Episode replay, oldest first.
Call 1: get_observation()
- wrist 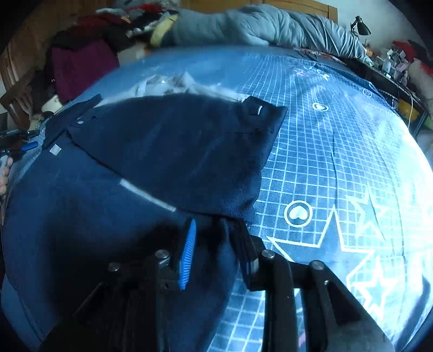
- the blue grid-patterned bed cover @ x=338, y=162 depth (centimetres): 17.0
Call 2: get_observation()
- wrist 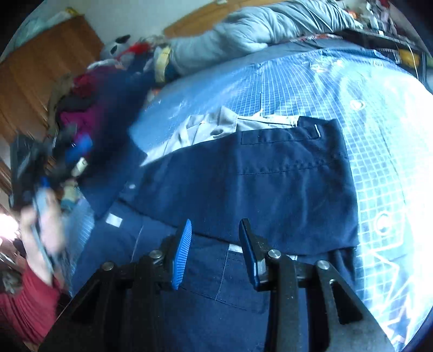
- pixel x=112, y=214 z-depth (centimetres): 35.0
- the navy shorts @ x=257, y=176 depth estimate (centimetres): 22.5
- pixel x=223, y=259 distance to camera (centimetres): 17.8
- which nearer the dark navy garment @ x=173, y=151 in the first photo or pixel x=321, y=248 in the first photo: pixel x=321, y=248 in the first photo
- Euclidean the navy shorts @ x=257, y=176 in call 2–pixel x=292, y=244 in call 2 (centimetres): 10.7
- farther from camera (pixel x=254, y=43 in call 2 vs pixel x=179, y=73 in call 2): pixel x=179, y=73 in call 2
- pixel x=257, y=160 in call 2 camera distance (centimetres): 24.3
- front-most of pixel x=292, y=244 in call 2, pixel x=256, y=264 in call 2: pixel x=256, y=264 in call 2
